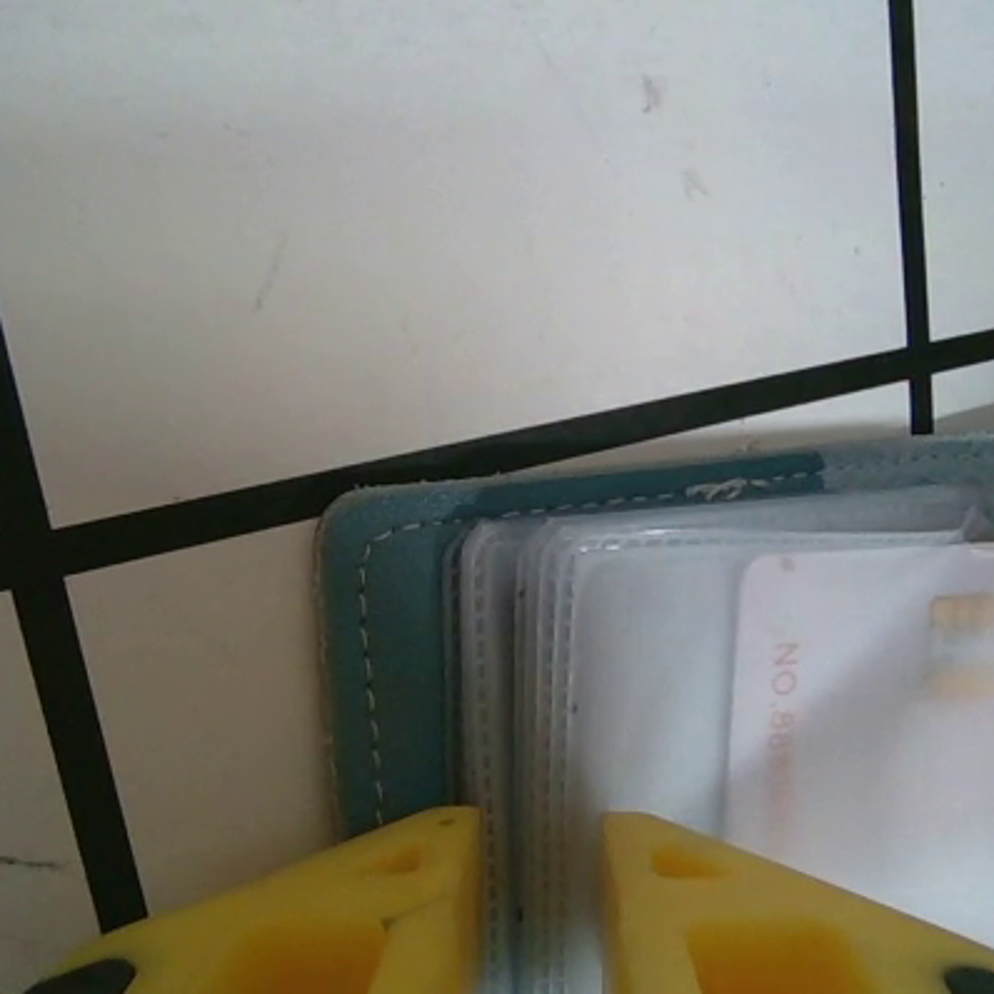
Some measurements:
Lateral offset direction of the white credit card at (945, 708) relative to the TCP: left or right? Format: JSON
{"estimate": "right"}
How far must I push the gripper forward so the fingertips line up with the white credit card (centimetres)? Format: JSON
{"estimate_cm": 1.6}
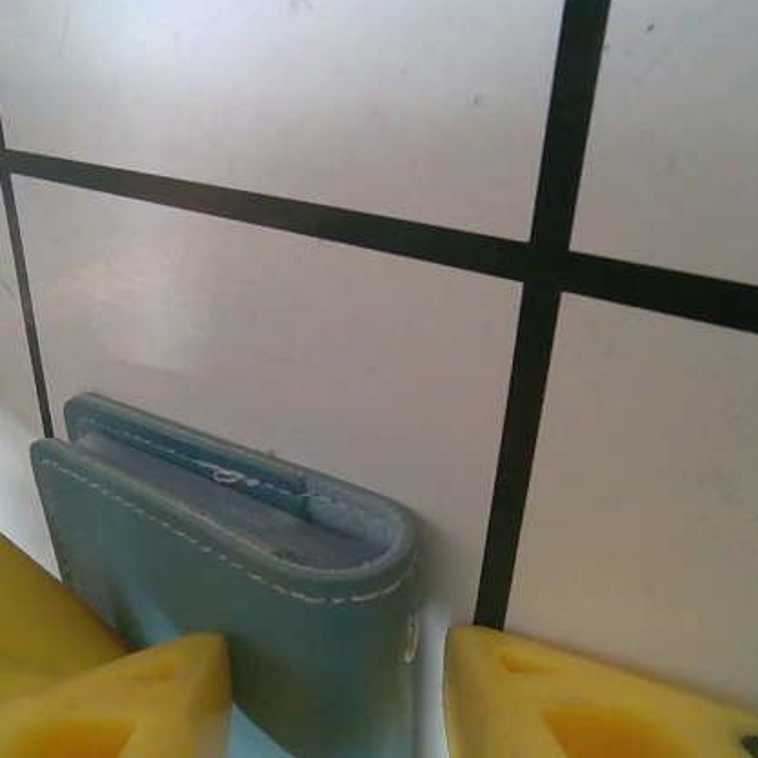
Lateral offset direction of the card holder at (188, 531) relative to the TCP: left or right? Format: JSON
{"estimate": "left"}
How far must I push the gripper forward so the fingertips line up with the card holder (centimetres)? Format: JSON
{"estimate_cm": 0.8}
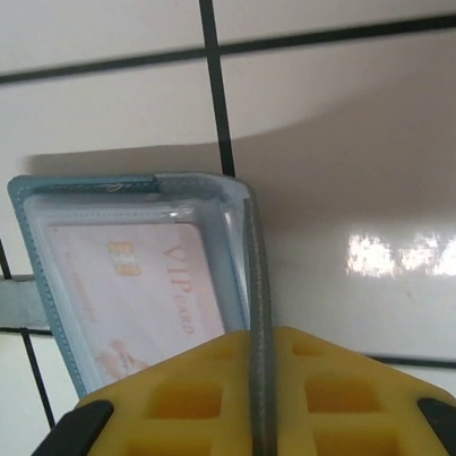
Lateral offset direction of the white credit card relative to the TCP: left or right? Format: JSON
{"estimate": "left"}
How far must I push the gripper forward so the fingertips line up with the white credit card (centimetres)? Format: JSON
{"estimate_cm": 4.4}
